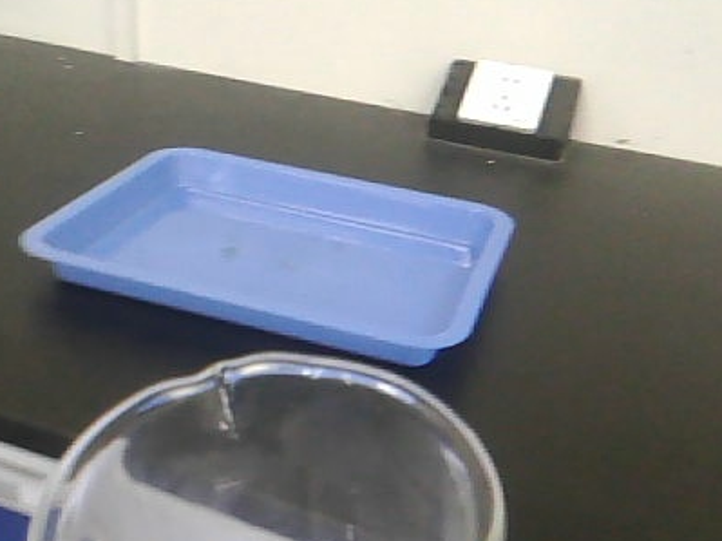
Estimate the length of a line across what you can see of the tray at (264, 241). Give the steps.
True size ≈ 32.8 cm
Endpoints: (78, 197), (485, 294)
Size in pixels = √((485 − 78)² + (294 − 197)²) = 418 px
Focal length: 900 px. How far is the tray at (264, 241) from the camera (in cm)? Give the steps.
Distance = focal length × true size / size in pixels = 900 × 32.8 / 418 = 70.6 cm
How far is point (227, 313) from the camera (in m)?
0.609
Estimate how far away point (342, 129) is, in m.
1.005
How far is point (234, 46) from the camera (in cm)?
113.6
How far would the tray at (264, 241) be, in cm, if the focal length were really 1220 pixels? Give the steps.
Distance = focal length × true size / size in pixels = 1220 × 32.8 / 418 = 95.7 cm
